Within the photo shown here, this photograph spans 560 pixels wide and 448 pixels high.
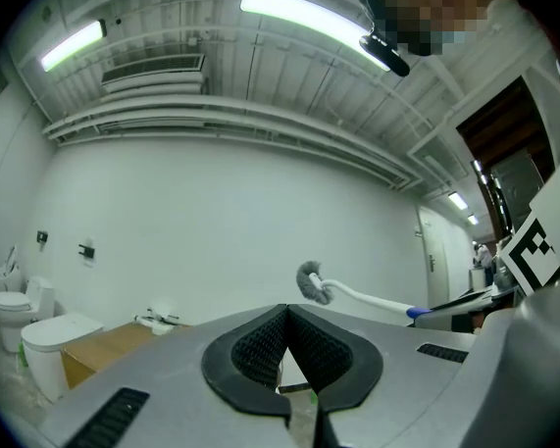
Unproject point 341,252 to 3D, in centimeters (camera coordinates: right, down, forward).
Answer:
(61.8, 28.2, 139.9)

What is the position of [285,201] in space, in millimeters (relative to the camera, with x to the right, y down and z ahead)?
(57, -221, 1436)

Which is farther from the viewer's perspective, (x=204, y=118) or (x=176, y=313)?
(x=204, y=118)

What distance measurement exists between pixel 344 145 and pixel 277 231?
4.094 ft

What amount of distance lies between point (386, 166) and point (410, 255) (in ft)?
4.244

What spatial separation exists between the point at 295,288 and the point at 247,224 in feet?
2.269

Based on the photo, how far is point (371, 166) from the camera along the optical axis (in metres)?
1.848

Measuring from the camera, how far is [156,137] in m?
1.327

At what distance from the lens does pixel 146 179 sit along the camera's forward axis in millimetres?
1154

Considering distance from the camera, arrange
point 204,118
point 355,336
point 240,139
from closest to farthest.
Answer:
point 355,336 < point 204,118 < point 240,139

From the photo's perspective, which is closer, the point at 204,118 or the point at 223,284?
the point at 223,284

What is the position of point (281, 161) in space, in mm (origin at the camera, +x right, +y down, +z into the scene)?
(21, -708, 1608)

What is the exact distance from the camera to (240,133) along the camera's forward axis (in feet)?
4.928

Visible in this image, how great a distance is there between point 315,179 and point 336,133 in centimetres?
54.6

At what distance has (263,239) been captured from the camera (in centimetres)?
125.6

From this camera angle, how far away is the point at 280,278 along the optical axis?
1.179 meters

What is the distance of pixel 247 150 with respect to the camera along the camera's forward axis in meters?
1.545

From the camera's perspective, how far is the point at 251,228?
126.1cm

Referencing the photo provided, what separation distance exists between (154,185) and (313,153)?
1709mm

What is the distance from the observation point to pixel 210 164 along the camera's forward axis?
4.510 ft

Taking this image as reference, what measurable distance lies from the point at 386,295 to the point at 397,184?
1709 mm

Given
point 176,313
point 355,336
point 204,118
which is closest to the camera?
point 355,336
